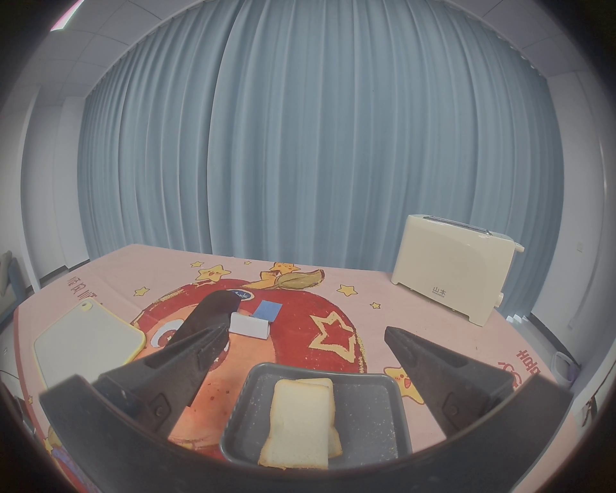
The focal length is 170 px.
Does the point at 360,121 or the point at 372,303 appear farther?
the point at 360,121

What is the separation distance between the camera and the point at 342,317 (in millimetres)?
254

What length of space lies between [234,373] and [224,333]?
115 mm

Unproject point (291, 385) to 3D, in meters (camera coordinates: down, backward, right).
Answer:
(0.127, -0.125, -0.016)

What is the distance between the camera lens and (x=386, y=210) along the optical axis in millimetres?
807

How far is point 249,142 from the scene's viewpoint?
0.791m

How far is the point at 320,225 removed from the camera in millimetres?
890

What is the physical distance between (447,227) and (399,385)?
0.265 m

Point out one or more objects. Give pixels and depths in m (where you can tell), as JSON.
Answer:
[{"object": "cream toaster", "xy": [457, 265], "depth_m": 0.232}, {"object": "blue card", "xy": [267, 311], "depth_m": 0.258}, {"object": "small grey tray", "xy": [372, 411]}]

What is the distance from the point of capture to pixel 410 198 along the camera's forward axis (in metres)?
0.803

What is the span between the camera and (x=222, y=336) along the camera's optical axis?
0.273ft

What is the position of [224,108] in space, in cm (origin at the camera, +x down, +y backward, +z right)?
(-79.9, -72.2, -48.4)

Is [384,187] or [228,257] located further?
[384,187]

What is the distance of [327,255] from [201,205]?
83.1 centimetres

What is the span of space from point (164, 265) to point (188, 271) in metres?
0.095

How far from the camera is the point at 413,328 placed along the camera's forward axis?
0.726 feet

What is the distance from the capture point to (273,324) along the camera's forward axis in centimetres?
23.2

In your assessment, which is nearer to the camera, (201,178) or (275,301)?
(275,301)
